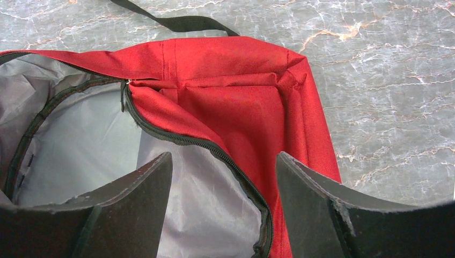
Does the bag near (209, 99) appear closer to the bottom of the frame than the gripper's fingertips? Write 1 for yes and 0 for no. 0
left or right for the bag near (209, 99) left
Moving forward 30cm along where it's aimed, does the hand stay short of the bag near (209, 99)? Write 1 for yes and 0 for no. 0
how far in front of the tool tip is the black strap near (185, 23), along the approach ~25.4cm
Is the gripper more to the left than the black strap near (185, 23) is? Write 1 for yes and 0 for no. 0
